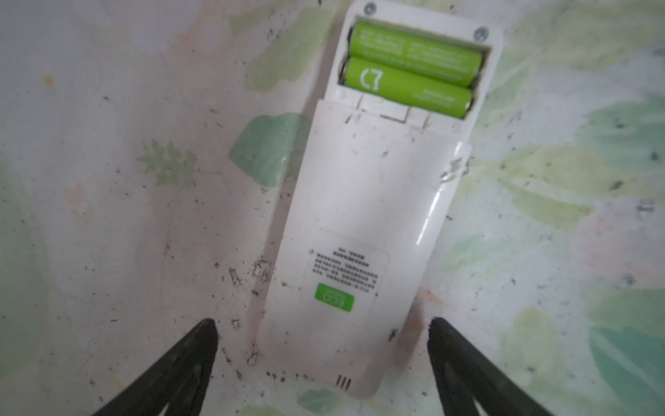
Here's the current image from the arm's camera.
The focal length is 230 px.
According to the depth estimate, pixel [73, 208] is 13.5 centimetres from the camera.
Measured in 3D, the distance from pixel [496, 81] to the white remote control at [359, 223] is 7.0 centimetres.
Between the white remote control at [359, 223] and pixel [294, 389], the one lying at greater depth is pixel [294, 389].
